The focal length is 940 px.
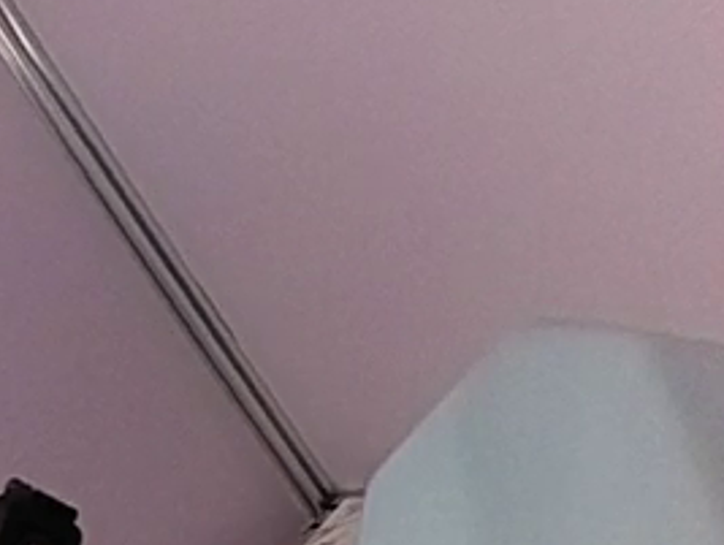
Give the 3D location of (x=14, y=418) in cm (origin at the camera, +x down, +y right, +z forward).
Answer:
(13.3, -32.1, 81.6)

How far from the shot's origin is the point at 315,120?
0.722 m

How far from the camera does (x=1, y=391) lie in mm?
812

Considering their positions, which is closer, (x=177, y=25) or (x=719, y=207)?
(x=719, y=207)

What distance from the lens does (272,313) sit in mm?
897

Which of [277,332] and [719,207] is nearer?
[719,207]

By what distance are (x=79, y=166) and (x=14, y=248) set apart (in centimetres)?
11.4

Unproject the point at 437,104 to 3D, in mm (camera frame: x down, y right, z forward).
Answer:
(-116, 53, 641)

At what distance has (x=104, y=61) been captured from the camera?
0.835 meters

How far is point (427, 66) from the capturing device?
2.058 ft

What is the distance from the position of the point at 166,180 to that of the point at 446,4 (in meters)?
0.389

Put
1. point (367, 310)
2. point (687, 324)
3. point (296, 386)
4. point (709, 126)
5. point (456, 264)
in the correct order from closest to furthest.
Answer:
1. point (709, 126)
2. point (687, 324)
3. point (456, 264)
4. point (367, 310)
5. point (296, 386)

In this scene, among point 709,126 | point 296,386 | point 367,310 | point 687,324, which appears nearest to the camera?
point 709,126

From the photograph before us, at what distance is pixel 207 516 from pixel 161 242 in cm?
28.5

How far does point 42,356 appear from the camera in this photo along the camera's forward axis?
849 millimetres

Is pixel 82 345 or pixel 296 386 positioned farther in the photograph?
pixel 296 386

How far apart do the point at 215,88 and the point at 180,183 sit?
0.132 meters

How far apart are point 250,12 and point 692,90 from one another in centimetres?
34.2

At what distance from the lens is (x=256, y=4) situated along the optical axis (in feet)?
2.250

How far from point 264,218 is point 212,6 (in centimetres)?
19.8

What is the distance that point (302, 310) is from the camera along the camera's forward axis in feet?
2.829

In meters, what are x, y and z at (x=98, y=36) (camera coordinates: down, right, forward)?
(-0.220, -0.239, 0.821)

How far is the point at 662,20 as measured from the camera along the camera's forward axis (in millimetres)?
507
